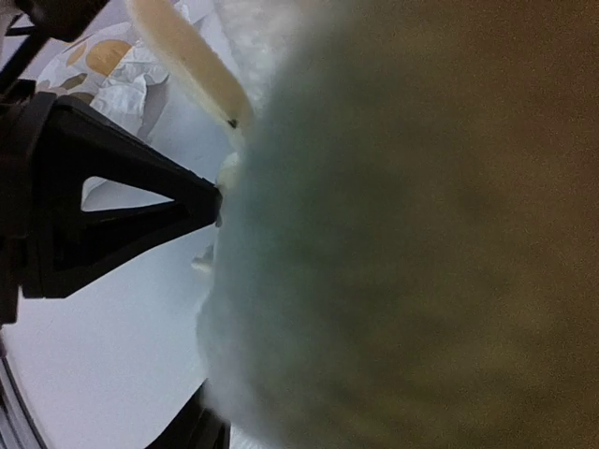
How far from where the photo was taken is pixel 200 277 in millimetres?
179

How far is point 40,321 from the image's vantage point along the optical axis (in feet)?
0.67

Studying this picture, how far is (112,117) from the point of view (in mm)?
231

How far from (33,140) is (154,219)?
0.06 m

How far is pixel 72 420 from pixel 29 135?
0.21 meters

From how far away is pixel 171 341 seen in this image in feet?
0.55

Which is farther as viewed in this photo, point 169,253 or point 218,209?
point 169,253

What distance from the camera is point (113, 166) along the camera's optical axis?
9.0 centimetres

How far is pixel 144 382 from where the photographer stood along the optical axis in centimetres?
16.1

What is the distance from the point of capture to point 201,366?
157 mm

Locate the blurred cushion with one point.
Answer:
[421, 234]

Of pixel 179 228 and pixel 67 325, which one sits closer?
pixel 179 228

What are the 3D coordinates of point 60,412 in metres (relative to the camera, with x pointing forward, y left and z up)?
(0.165, 0.171, -0.138)

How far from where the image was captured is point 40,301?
0.699ft

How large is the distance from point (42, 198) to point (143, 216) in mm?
50

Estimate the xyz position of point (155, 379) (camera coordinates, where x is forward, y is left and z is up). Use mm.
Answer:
(160, 79, -89)

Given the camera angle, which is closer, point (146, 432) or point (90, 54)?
point (146, 432)

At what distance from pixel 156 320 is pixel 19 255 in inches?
4.33
